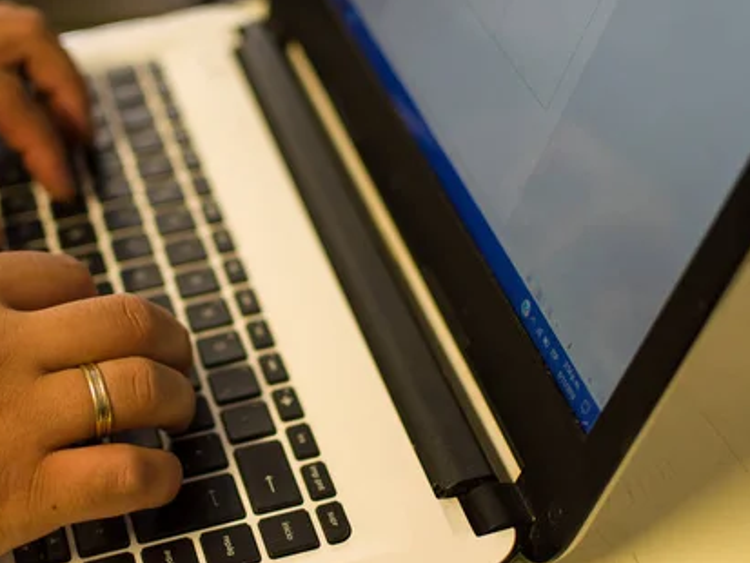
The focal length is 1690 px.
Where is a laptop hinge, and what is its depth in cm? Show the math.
Position in the image: (365, 276)
Edge pixels: (249, 26), (467, 491)
Size in the image = √((467 − 249)² + (491 − 26)²) = 514 px
True size ≈ 18.4 cm
Depth = focal length × true size / size in the image = 1690 × 18.4 / 514 = 60.5 cm
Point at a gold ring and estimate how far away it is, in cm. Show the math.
Position in the image: (98, 400)
Edge pixels: (91, 364), (106, 436)
Size in the image = √((106 − 91)² + (436 − 364)²) = 74 px
True size ≈ 2.3 cm
Depth = focal length × true size / size in the image = 1690 × 2.3 / 74 = 52.5 cm
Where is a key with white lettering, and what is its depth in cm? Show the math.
Position in the image: (267, 478)
Edge pixels: (253, 445), (284, 507)
Size in the image = √((284 − 253)² + (507 − 445)²) = 69 px
True size ≈ 2.2 cm
Depth = focal length × true size / size in the image = 1690 × 2.2 / 69 = 53.9 cm
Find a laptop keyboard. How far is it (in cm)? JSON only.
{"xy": [233, 353], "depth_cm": 58.9}
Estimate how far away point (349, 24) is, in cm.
66.0
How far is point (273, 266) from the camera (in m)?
0.622
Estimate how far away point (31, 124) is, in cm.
64.6
